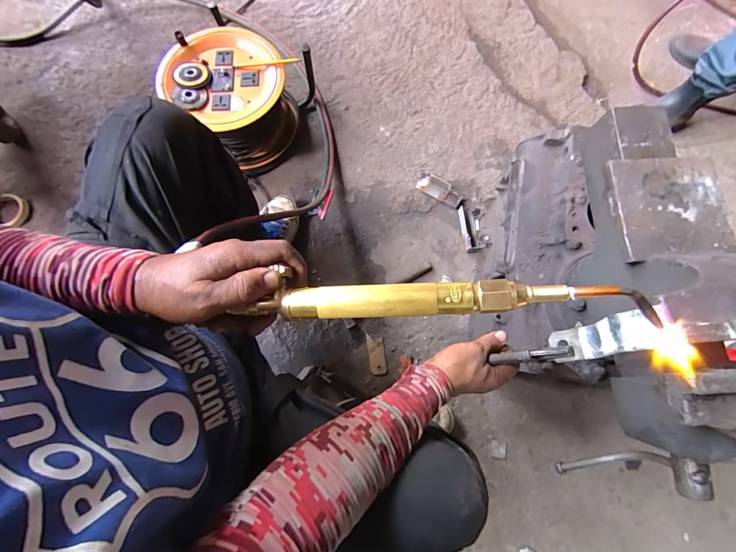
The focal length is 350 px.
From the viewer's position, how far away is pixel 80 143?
1018 mm

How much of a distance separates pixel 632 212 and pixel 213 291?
462 millimetres

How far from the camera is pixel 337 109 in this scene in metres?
1.024

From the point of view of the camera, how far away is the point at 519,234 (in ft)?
2.100

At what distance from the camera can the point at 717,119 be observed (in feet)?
3.440

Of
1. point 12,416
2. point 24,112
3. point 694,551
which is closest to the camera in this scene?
point 12,416

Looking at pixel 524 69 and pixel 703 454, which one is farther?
pixel 524 69

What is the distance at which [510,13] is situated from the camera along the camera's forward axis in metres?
1.122

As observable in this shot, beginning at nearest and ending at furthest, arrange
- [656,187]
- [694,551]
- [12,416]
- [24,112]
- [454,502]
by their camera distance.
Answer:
[12,416]
[454,502]
[656,187]
[694,551]
[24,112]

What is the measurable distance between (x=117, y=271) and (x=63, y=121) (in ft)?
3.723

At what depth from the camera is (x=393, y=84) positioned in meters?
1.046

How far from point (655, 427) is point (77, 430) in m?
0.549

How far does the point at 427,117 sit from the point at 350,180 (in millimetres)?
299

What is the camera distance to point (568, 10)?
1150 mm

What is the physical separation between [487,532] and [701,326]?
0.695 meters

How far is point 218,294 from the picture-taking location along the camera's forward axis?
10.71 inches

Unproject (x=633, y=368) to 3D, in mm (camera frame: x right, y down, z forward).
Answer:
(333, 116, 438)

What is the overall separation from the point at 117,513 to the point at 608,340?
0.396 meters

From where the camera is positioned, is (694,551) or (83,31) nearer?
(694,551)

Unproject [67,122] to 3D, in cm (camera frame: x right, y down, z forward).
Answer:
(-89.6, -45.7, 103.9)

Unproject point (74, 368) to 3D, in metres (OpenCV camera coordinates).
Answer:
(-0.198, 0.062, 0.236)

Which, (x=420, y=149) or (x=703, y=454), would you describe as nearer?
(x=703, y=454)

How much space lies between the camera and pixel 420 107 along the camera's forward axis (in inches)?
40.40
